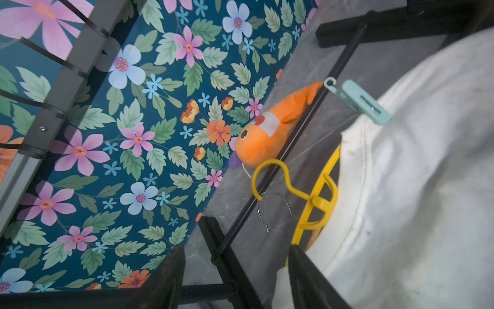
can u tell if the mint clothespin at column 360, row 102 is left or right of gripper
right
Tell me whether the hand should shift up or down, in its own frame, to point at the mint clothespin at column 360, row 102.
up
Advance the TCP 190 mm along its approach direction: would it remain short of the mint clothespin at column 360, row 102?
no
